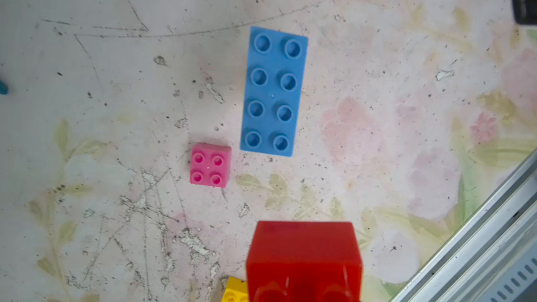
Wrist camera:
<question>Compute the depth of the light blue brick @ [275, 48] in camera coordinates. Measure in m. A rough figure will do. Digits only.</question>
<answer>0.14</answer>
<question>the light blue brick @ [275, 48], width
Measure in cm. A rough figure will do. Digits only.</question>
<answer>3</answer>
